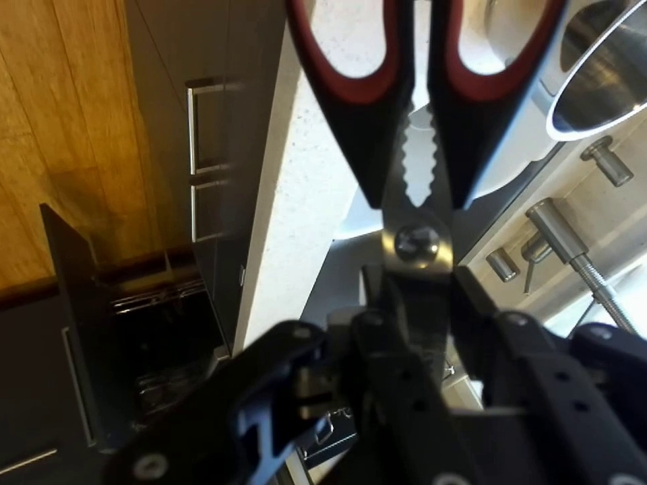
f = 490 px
Q: Depth of point (x=569, y=207) from the viewer (feet)? Return JSON.
A: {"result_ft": 3.0}
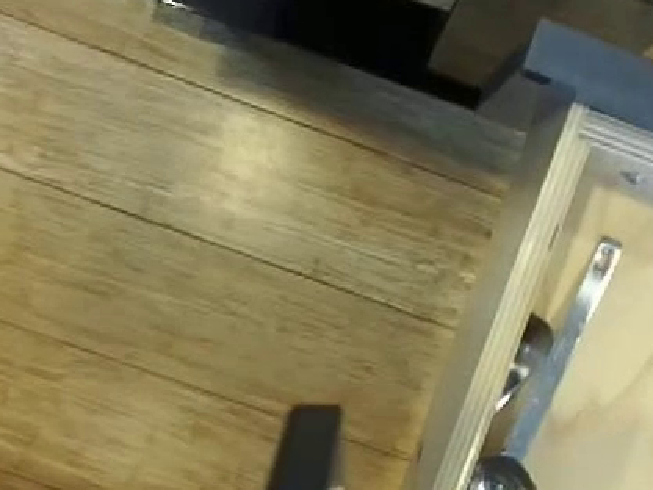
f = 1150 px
Q: Depth of point (x=180, y=116) from the viewer (feet)? Return JSON.
A: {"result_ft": 4.1}
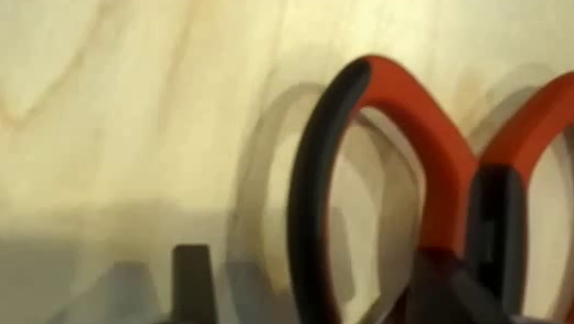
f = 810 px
Q: Depth of point (x=468, y=189) from the viewer (feet)? Return JSON.
A: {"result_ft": 0.6}
